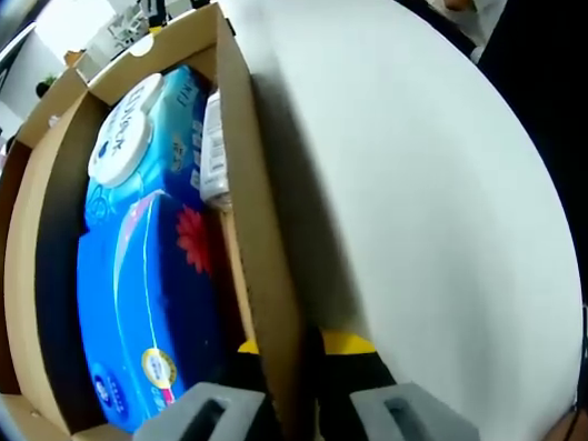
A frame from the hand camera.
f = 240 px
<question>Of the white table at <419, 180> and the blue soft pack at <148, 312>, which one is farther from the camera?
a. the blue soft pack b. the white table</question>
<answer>b</answer>
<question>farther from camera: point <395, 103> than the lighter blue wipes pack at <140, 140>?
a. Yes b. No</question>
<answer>a</answer>
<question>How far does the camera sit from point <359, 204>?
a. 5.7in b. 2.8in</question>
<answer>a</answer>
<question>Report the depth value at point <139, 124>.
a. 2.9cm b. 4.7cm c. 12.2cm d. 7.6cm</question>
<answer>c</answer>
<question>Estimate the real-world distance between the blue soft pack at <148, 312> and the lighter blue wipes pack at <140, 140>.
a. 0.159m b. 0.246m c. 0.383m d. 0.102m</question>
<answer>d</answer>
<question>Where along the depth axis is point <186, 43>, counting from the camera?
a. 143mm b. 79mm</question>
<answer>a</answer>
